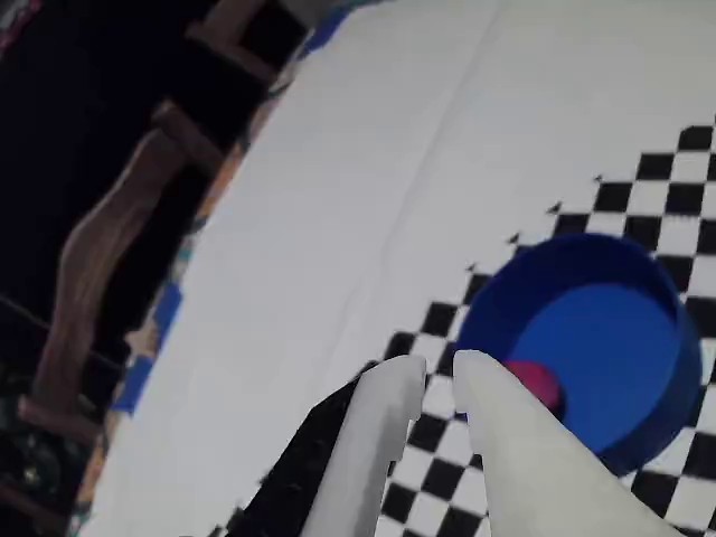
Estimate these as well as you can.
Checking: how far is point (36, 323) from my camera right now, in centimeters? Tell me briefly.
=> Around 90.6 cm.
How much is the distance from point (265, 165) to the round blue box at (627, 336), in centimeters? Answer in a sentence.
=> The distance is about 39.4 cm.
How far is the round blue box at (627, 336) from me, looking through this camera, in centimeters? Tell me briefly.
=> About 25.2 cm from the camera.
